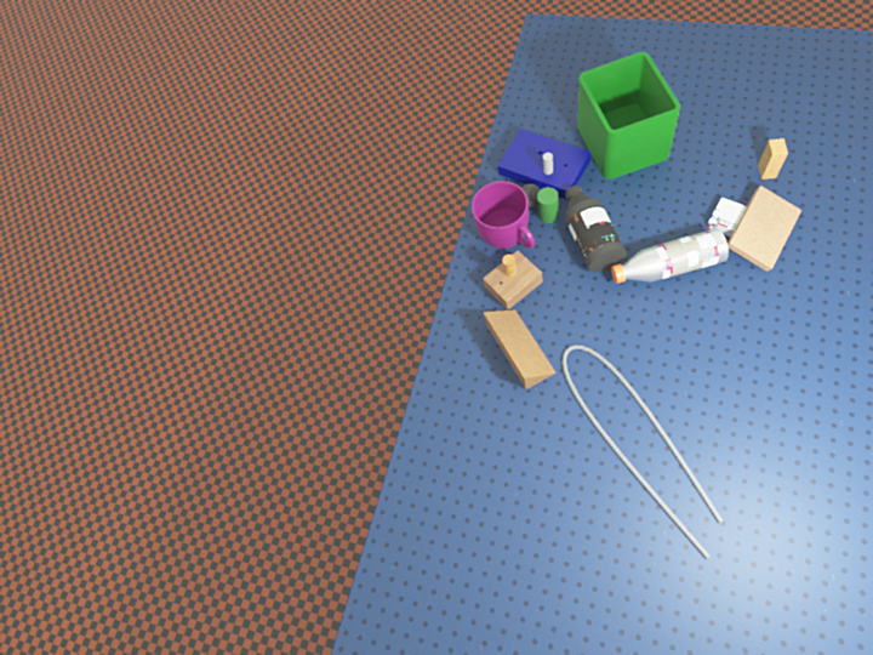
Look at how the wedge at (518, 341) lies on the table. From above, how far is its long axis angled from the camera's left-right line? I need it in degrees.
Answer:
63°
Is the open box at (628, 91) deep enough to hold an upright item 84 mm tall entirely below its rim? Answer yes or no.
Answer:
yes
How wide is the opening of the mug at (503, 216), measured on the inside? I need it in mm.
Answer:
94 mm
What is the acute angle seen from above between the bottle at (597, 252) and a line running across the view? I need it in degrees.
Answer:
73°
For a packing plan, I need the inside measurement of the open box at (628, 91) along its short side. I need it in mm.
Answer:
116 mm
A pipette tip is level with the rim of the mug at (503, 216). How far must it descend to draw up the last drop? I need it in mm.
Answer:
75 mm
